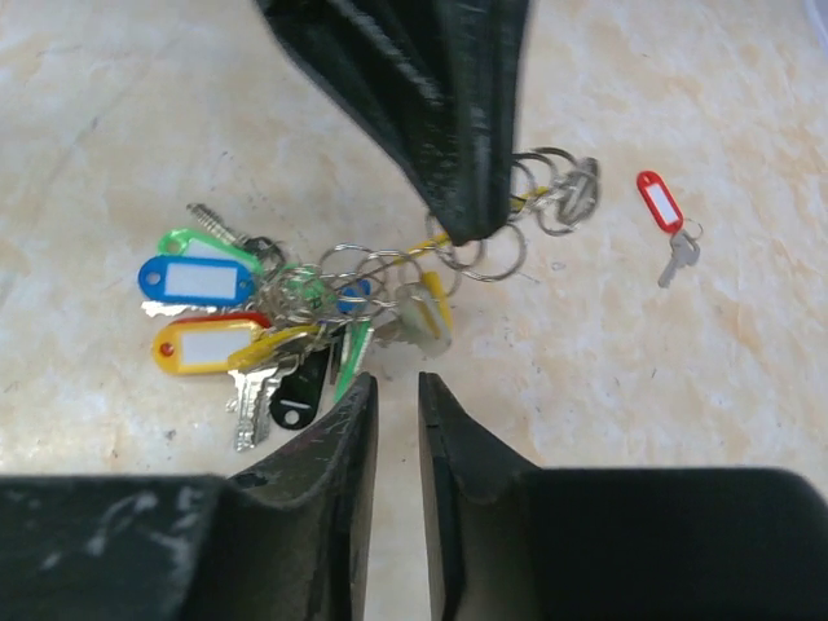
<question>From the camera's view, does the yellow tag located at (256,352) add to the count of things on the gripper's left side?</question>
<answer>Yes</answer>
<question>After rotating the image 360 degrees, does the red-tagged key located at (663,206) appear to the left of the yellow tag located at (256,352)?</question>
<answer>No</answer>
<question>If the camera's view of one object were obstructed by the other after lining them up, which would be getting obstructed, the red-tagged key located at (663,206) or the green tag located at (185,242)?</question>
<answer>The red-tagged key</answer>
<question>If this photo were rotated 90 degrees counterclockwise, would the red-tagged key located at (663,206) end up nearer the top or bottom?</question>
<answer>Top</answer>
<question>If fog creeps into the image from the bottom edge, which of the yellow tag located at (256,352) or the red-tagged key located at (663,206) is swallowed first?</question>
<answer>The yellow tag</answer>
